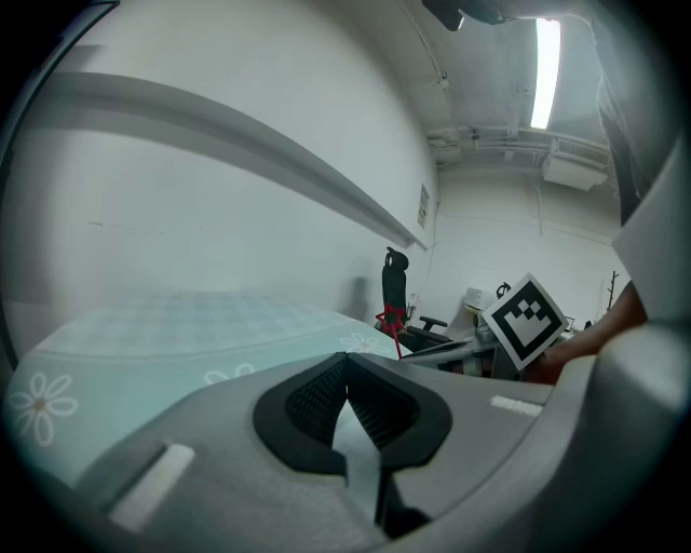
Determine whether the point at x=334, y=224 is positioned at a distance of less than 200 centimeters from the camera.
yes
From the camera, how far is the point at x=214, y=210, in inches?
Depth: 21.9 inches.
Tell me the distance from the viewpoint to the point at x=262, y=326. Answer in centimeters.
The point at x=262, y=326 sits about 46.9 centimeters away.
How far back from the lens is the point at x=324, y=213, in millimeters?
Close to 1019 millimeters.
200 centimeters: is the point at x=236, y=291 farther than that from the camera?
no
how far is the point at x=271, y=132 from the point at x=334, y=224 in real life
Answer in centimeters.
It comes to 67.6 centimeters.
